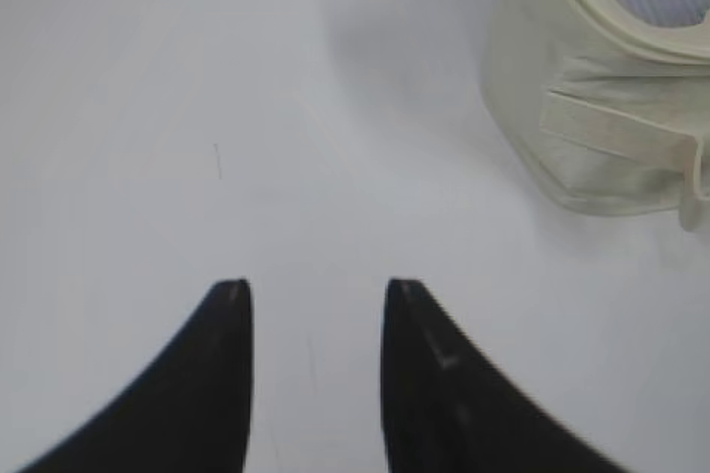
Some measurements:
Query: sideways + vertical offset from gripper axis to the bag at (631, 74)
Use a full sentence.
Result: It's 6.2 in right and 1.1 in down in the gripper's frame.
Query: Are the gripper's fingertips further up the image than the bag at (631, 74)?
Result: No.
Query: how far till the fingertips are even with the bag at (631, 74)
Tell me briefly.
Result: Close to 9.9 in.
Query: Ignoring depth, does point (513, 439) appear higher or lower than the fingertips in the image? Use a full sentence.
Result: Point (513, 439) is lower in the image.
